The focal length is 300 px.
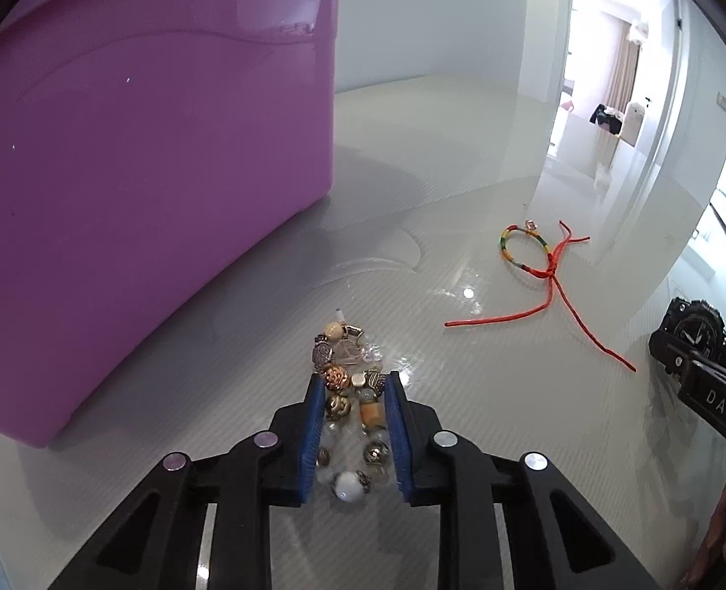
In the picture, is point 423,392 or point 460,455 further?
point 423,392

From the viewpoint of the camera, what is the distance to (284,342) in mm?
142

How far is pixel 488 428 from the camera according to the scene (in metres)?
0.112

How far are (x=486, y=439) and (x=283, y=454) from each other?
84 mm

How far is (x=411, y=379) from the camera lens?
128mm

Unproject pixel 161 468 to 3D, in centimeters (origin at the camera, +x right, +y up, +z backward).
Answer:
(-5.2, -4.5, -5.6)

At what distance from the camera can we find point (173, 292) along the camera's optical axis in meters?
0.137

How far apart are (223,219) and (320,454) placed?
123 millimetres

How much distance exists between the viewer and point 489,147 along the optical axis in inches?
12.12

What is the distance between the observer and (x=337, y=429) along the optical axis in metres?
0.113

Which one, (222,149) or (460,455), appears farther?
(222,149)

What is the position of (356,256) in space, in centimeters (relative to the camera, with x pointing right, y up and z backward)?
(-0.4, 2.3, -18.1)

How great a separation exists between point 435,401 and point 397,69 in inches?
30.50

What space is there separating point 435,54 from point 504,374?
924 mm

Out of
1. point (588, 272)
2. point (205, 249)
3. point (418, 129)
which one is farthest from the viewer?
point (418, 129)

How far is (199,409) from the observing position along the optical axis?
0.118 m

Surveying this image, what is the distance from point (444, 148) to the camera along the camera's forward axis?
0.966ft

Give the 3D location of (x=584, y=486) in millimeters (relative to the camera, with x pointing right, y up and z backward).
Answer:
(101, -84, -87)

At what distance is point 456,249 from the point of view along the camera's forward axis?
18.4 centimetres

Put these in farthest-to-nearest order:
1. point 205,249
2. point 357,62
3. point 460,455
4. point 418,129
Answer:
point 357,62 → point 418,129 → point 205,249 → point 460,455

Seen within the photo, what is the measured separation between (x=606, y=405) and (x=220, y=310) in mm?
217

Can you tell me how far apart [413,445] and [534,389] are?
0.083m

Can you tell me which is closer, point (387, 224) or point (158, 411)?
point (158, 411)
